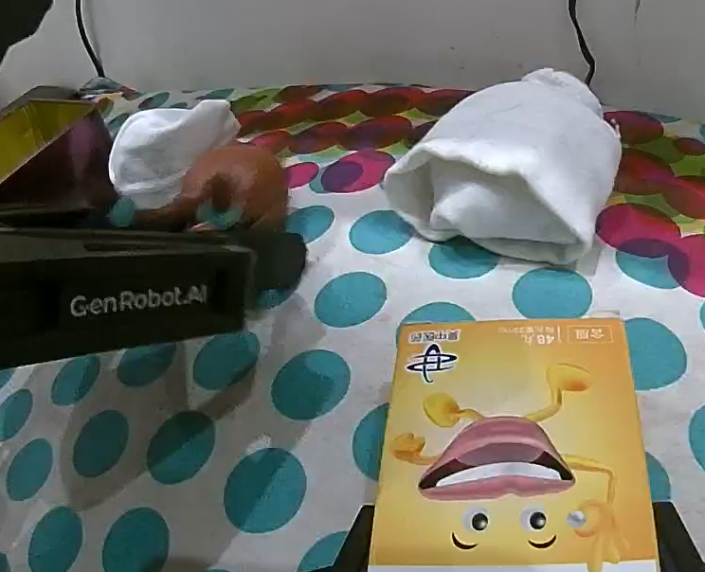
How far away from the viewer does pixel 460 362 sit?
11.7 centimetres

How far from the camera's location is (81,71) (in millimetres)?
469

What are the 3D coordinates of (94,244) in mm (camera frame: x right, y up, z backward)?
(-51, 9, -107)

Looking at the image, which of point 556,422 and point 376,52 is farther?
point 376,52

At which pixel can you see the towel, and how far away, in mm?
(508,178), 161 mm

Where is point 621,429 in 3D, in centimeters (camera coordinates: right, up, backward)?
(4.9, -2.6, -9.6)

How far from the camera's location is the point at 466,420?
4.17 inches

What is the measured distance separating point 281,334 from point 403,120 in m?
0.14

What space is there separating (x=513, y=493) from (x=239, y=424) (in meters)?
0.09

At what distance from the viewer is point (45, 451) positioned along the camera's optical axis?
0.586 feet

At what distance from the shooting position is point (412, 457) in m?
0.10

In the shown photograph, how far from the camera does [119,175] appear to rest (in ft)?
0.80

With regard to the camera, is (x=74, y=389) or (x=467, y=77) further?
(x=467, y=77)

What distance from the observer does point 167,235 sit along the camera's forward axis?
13.0 centimetres

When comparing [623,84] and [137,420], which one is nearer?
[137,420]

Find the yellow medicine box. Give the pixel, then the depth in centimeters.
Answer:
[514,504], 9.1 centimeters

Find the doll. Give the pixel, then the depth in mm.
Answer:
(228, 188), 196 mm

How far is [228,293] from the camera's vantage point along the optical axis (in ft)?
0.42

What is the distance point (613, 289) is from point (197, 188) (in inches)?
5.59

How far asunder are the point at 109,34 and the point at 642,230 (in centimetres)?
42.9
